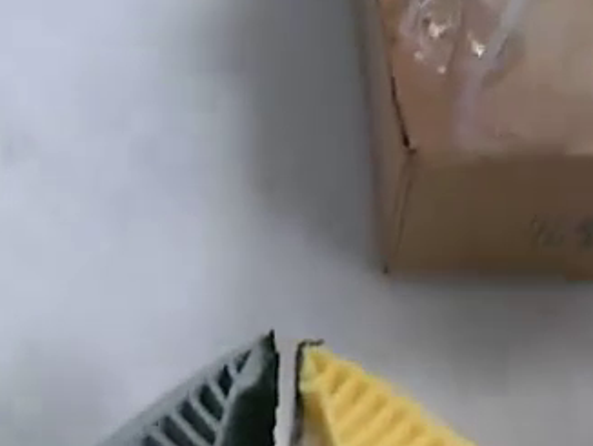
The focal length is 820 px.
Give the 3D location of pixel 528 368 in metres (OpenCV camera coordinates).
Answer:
(0.058, 0.036, 0.203)

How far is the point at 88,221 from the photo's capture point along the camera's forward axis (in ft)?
0.74

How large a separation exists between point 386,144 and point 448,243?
29mm

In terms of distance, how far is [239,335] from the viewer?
0.682 ft

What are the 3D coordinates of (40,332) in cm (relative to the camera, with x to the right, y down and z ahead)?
(-6.3, 2.7, 20.9)

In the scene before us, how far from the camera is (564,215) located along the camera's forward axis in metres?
0.20

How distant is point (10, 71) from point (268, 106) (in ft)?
0.26

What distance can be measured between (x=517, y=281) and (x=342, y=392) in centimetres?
11.3

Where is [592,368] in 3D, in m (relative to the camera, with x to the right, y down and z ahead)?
(0.074, 0.036, 0.203)

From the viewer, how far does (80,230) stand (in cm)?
22.5

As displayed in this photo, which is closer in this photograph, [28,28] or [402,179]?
[402,179]

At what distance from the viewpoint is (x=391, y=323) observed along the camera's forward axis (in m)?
0.21

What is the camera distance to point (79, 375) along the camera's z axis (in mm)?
202

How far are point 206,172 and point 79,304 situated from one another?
5.1 centimetres

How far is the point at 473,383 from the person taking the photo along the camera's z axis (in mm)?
201

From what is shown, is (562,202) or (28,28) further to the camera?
(28,28)

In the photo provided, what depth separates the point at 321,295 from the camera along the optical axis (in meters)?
0.21

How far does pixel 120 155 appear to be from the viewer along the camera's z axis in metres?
0.24

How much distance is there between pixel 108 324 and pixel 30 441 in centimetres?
3.2

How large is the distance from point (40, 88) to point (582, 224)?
0.16 metres
